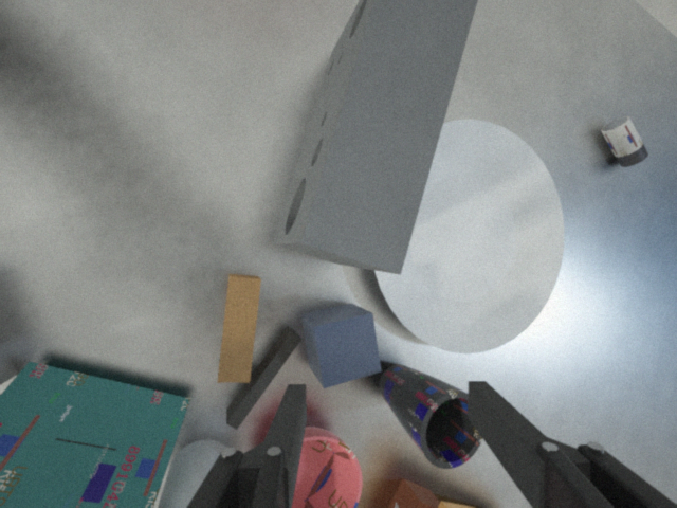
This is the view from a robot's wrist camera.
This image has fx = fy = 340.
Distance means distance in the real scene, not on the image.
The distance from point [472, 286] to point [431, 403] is 0.14 metres.
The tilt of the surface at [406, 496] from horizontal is 90°.
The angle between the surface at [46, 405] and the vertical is 35°.
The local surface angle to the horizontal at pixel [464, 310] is 20°.
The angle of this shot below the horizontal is 72°.
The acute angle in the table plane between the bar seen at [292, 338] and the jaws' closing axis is 51°.
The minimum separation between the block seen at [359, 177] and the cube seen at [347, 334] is 0.04 metres.
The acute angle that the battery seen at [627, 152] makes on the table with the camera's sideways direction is 48°.
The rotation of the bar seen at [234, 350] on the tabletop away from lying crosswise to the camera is 83°.
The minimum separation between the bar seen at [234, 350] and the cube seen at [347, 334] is 0.04 metres.
